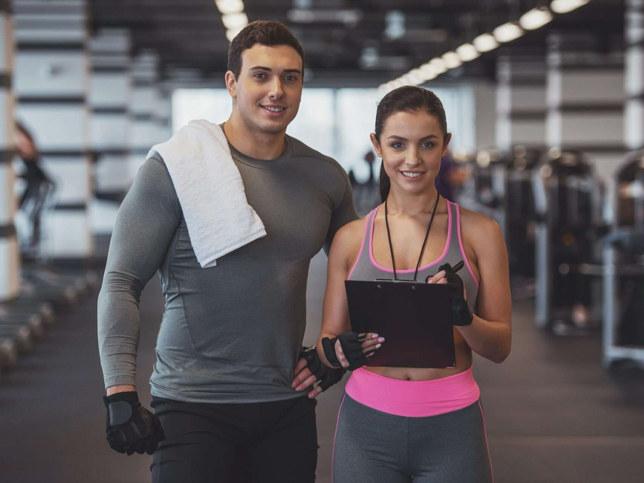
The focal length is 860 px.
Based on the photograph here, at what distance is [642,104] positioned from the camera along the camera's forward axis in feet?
30.6

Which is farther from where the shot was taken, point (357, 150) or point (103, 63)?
point (357, 150)

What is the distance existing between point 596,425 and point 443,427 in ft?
10.5

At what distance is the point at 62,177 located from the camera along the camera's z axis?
37.9 ft

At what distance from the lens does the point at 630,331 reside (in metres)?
6.39

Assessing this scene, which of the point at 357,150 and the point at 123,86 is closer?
the point at 123,86

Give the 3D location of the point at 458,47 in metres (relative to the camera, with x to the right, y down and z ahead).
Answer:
(2.26, -3.22, 14.31)

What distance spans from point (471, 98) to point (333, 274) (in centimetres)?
2475

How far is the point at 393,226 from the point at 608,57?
48.7ft

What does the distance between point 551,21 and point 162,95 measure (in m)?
14.9

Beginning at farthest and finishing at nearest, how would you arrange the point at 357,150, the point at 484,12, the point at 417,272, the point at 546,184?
the point at 357,150, the point at 484,12, the point at 546,184, the point at 417,272

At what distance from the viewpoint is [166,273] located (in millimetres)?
2010

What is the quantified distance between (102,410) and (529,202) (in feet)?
20.7

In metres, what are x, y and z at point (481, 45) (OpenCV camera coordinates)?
(2.46, -3.02, 13.28)

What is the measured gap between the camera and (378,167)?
224cm

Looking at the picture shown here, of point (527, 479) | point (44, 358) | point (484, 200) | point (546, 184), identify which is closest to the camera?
point (527, 479)

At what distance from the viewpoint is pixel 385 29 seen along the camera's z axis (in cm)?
1559

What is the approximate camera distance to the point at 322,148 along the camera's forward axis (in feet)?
91.5

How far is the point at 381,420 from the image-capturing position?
72.9 inches

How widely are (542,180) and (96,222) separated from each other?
1083cm

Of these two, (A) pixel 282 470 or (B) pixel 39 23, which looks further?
(B) pixel 39 23

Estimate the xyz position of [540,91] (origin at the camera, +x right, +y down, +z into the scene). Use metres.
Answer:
(4.85, -3.33, 19.17)

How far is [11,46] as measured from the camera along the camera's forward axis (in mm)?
8261
